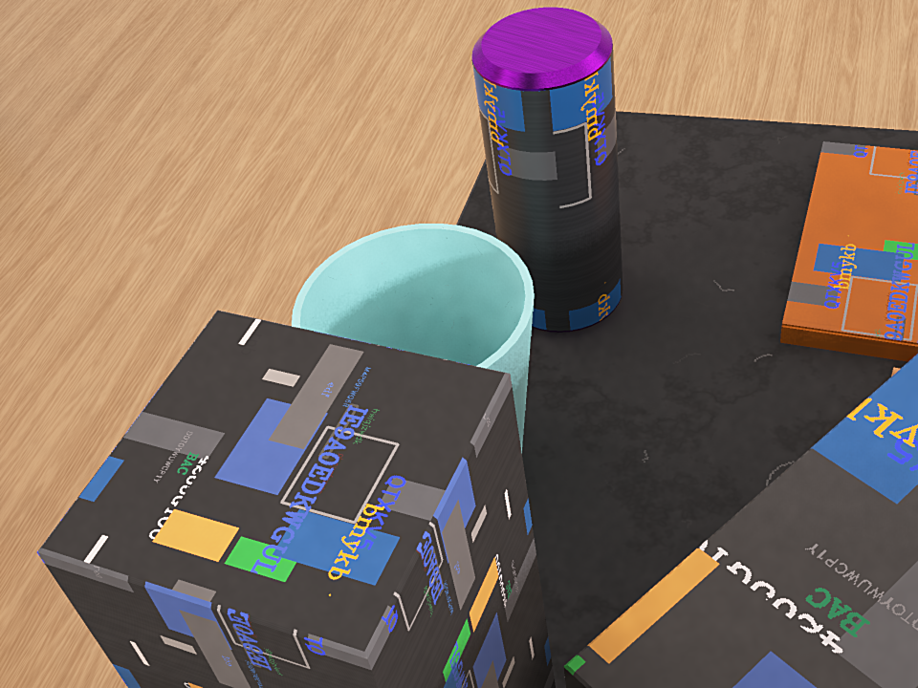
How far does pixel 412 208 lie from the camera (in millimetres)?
1966

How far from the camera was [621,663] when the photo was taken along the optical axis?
0.973 ft

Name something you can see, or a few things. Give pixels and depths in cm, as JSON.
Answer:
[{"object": "can", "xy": [554, 159], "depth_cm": 45.0}]

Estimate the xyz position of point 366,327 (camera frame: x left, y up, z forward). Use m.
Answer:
(0.036, 0.006, 0.458)

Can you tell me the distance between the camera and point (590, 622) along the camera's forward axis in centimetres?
42.1

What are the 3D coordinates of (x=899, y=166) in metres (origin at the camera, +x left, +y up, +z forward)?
(-0.206, 0.083, 0.555)

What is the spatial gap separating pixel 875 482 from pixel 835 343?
0.579 feet

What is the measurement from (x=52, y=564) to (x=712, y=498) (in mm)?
281

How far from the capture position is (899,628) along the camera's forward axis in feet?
0.963

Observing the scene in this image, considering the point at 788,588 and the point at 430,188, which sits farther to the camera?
the point at 430,188

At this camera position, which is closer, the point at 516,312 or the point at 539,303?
the point at 516,312

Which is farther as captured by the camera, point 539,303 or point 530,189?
point 539,303

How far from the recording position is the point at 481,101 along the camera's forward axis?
45.1 centimetres

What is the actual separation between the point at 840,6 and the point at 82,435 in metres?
1.559

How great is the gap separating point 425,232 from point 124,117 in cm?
197.6

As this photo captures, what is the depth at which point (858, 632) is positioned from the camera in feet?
0.966

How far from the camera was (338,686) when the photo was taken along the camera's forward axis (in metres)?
0.220

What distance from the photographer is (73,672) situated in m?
1.432
